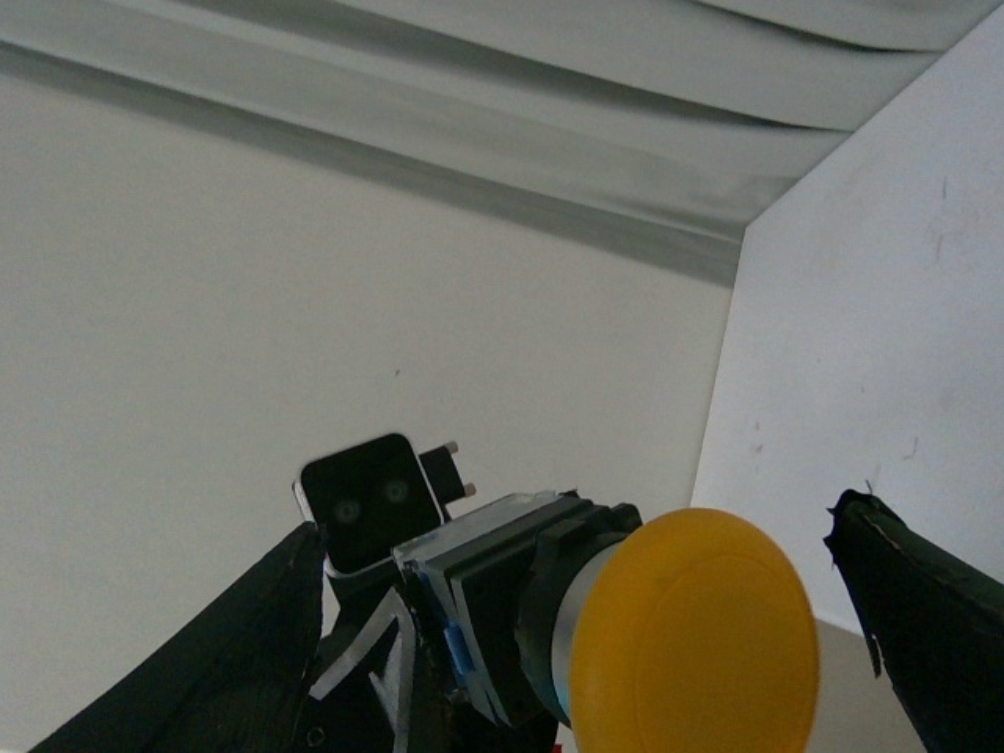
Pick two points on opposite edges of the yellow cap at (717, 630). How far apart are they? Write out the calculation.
Real size ~ 3.1 cm
Edge pixels: (573, 630), (818, 630)
Size in pixels = 818 - 573 = 245 px
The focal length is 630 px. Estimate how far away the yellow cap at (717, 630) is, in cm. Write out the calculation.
Distance = focal length * real size / size in pixels = 630 * 3.1 / 245 = 8.0 cm
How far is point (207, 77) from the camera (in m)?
0.68
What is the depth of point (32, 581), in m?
0.74
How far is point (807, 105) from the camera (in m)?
0.58
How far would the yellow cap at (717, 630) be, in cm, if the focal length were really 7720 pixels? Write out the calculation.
Distance = focal length * real size / size in pixels = 7720 * 3.1 / 245 = 97.7 cm
